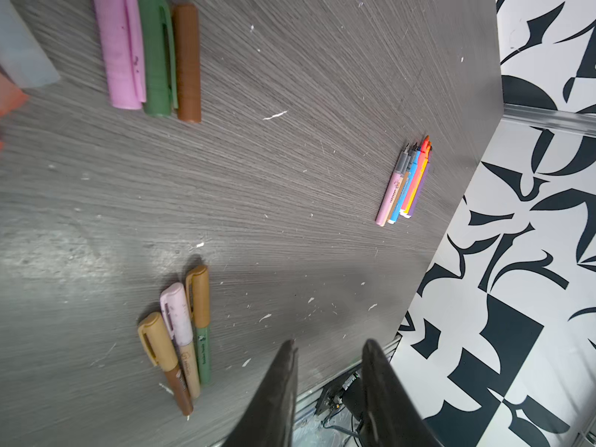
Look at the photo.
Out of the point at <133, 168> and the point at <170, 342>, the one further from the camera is the point at <170, 342>.
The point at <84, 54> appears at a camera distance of 133 millimeters.
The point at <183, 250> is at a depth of 208 millimeters.
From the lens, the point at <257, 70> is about 185 millimeters away.
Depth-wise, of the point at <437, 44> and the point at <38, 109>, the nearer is the point at <38, 109>.
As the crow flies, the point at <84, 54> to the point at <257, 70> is 95 millimeters.
